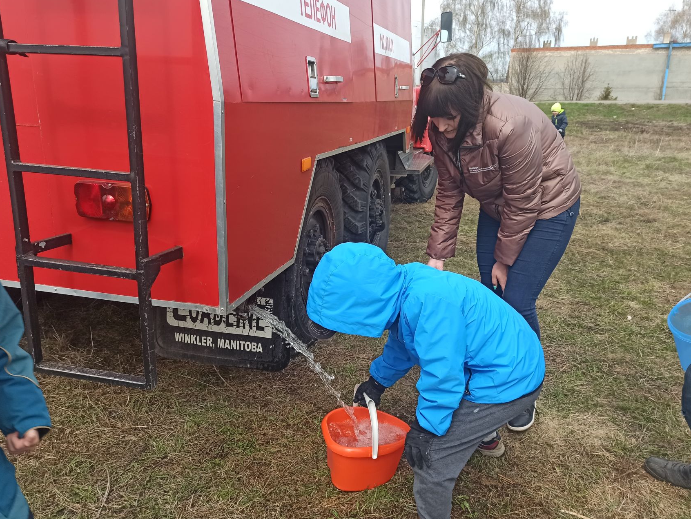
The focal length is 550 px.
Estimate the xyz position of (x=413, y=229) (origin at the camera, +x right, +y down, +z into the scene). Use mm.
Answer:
(828, -360, 6656)

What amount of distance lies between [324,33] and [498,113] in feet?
3.68

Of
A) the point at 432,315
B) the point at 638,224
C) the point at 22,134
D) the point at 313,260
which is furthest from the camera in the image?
the point at 638,224

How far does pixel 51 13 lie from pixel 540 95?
37.8 m

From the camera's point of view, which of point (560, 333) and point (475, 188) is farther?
point (560, 333)

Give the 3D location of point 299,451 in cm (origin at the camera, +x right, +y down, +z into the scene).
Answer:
(-22, 91, 258)

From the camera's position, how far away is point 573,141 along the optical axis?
52.5ft

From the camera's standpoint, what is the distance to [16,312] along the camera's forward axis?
139cm

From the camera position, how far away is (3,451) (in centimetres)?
139

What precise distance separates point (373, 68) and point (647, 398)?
2.81m

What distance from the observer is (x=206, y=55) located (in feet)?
6.19

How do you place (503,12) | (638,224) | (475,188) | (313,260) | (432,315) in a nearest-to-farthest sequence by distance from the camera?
(432,315) < (475,188) < (313,260) < (638,224) < (503,12)

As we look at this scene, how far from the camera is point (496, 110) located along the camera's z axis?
2.37 metres

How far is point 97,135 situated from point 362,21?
2.28 meters

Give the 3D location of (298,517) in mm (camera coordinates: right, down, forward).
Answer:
(-191, 1043, 2196)

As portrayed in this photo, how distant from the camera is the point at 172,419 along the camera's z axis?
2770 mm

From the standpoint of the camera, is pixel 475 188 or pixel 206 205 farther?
pixel 475 188

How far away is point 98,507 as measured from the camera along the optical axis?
2.17m

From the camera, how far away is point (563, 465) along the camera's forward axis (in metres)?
2.58

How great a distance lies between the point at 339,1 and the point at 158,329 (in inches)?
84.2

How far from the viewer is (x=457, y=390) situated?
1.79 metres

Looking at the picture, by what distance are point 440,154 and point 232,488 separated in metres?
1.77

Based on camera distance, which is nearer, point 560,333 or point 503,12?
point 560,333
